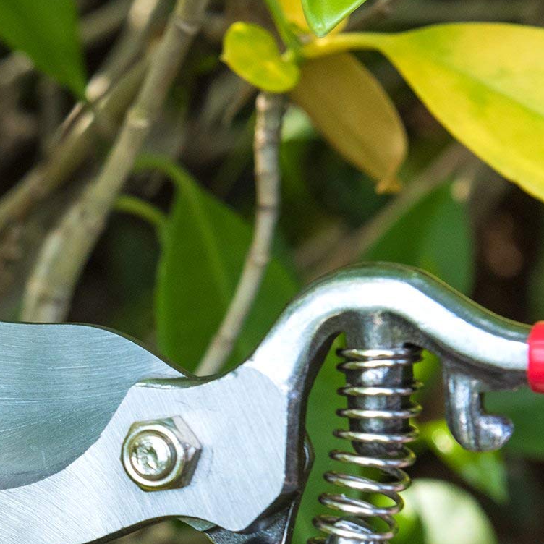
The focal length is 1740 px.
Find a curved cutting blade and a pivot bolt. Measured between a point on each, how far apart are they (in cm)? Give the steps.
Curved cutting blade: pixel (65, 491), depth: about 24.0 cm
Pivot bolt: pixel (160, 453), depth: about 23.6 cm
Difference in the image plane: about 1.4 cm
Depth difference = 24.0 - 23.6 = 0.4 cm
Total distance = sqrt(difference in the image plane^2 + depth difference^2) = sqrt(1.4^2 + 0.4^2) = 1.5 cm
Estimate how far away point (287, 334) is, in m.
0.234
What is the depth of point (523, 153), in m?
0.259
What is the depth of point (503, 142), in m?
0.262
